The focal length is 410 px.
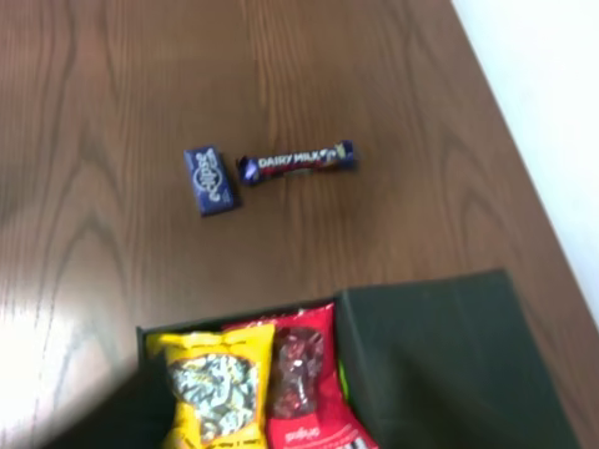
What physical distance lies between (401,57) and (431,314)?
1.257ft

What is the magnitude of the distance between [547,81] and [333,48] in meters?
0.29

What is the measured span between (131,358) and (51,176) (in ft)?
0.73

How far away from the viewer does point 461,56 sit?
63.7cm

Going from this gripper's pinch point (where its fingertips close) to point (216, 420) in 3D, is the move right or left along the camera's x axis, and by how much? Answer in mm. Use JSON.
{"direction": "left", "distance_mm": 62}

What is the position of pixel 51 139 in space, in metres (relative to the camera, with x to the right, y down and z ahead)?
(-0.289, -0.100, 0.449)

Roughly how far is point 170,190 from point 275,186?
12.3 centimetres

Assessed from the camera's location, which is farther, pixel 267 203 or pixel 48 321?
pixel 267 203

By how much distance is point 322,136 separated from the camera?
528 millimetres

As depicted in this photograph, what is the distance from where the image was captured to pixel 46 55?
488mm

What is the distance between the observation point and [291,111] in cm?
53.3

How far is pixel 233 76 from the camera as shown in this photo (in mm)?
534

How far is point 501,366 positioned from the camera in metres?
0.46

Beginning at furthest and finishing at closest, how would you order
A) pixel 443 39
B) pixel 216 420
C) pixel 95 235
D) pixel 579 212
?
pixel 443 39
pixel 579 212
pixel 95 235
pixel 216 420

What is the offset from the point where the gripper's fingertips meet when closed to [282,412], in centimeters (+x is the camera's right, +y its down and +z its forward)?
(-0.7, 12.6, 25.0)

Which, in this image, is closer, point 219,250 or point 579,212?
point 219,250

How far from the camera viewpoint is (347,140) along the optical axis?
53.3cm

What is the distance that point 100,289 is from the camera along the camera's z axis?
1.320 ft

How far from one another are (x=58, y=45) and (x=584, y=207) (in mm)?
695

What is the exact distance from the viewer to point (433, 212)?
52.1cm

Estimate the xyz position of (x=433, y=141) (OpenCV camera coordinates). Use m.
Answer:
(0.181, -0.113, 0.563)

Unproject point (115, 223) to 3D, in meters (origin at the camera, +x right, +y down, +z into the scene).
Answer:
(-0.202, -0.001, 0.430)

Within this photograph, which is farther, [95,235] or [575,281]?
[575,281]

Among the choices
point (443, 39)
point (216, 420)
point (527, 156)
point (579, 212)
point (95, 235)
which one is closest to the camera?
point (216, 420)

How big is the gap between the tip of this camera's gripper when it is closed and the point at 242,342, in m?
0.27

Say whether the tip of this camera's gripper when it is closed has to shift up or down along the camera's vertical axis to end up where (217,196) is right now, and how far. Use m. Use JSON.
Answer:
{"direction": "up", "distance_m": 0.065}

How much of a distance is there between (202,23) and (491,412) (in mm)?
597
